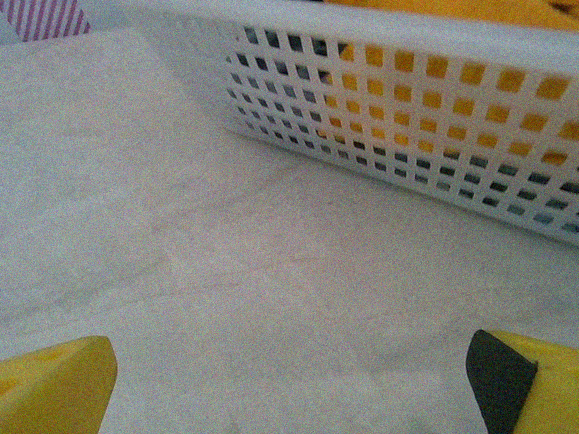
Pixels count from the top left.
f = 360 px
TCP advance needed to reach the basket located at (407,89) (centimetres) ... 6.8
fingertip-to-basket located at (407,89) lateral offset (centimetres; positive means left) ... -4.2
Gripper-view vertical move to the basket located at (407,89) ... up
